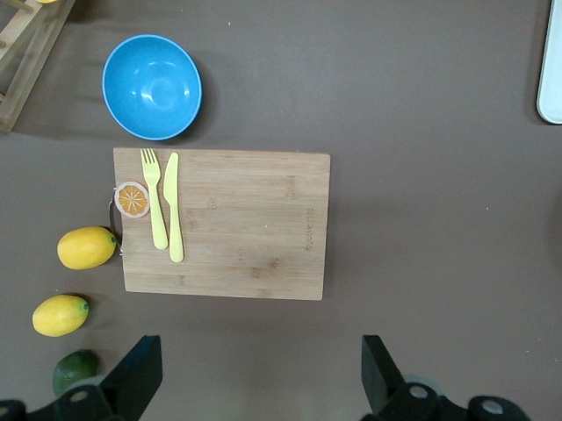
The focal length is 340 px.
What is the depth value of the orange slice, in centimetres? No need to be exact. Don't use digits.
fifty-three centimetres
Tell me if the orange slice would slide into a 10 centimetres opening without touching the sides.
yes
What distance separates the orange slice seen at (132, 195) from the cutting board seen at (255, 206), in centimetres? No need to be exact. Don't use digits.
nineteen centimetres
